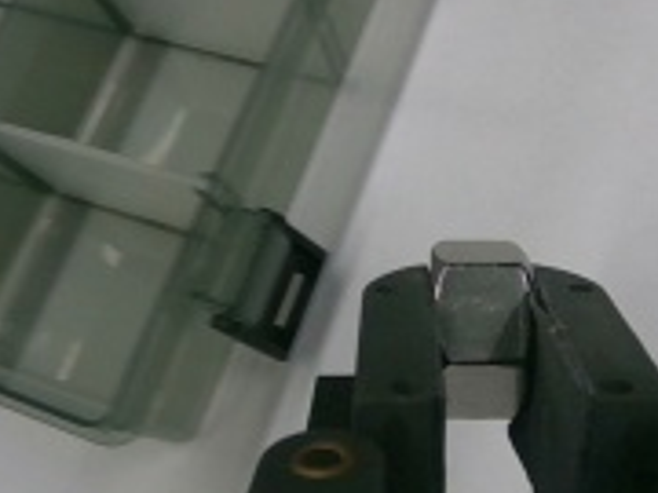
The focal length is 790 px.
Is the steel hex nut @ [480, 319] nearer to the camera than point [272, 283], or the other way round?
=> The closer one is the steel hex nut @ [480, 319].
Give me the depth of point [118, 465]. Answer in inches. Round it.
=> It's 7 inches away.
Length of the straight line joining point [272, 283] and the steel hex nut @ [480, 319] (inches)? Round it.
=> Close to 3 inches.
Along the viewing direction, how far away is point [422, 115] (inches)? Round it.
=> Close to 8 inches.
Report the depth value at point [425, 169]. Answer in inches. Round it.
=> About 7 inches.
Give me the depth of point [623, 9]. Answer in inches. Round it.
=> About 8 inches from the camera.
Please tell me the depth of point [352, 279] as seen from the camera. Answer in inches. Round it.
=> Looks like 7 inches.
